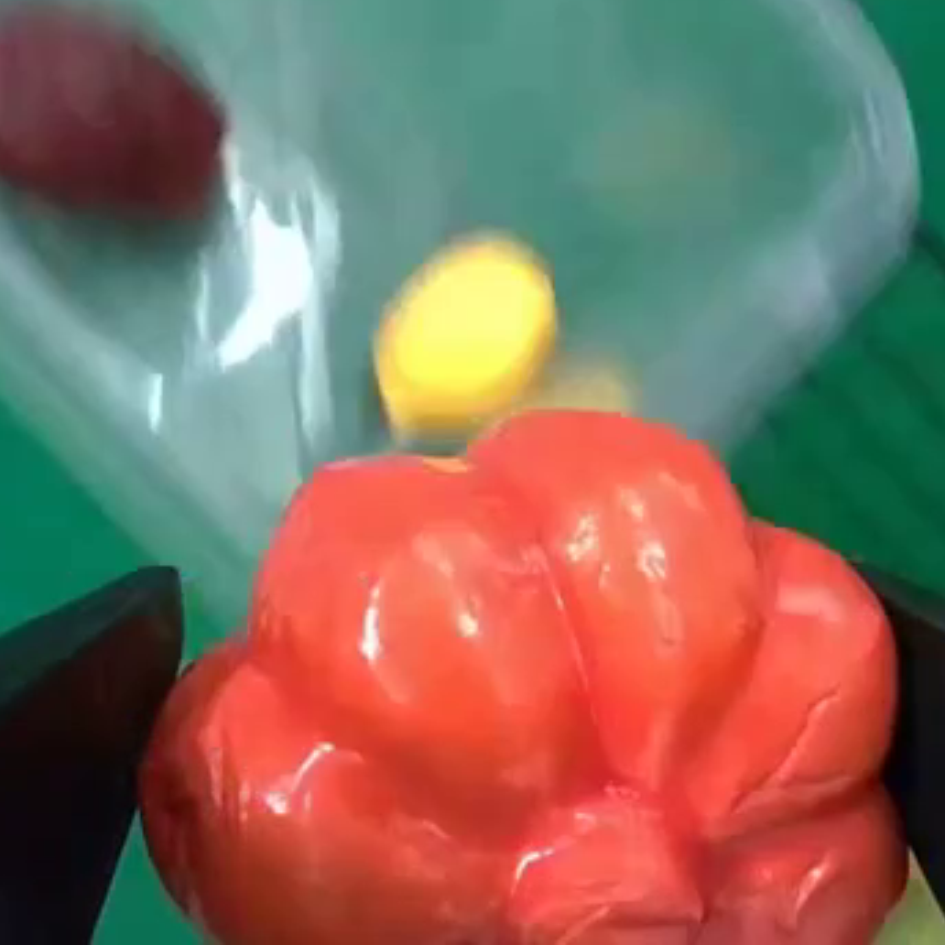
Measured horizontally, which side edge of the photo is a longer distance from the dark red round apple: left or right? Right.
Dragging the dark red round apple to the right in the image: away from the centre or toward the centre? Toward the centre.
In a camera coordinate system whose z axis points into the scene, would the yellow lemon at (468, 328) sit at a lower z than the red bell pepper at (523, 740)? No.
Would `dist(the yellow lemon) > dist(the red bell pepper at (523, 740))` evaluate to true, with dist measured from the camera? Yes.
